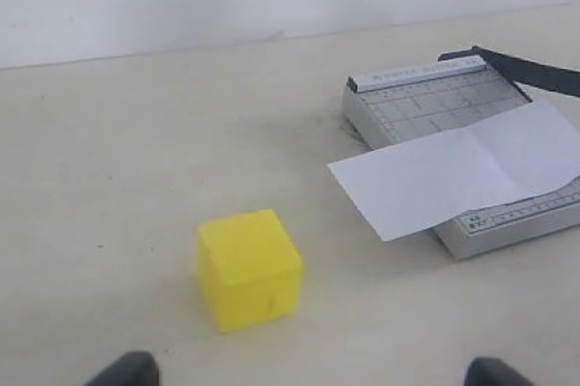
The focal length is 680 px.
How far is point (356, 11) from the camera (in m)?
0.81
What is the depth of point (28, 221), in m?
0.56
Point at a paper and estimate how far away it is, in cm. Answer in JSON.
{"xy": [525, 151], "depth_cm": 65.2}
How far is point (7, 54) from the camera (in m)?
0.67
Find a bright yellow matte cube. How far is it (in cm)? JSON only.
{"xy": [249, 262], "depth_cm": 48.3}
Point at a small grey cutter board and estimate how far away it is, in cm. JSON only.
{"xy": [400, 104], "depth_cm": 67.5}
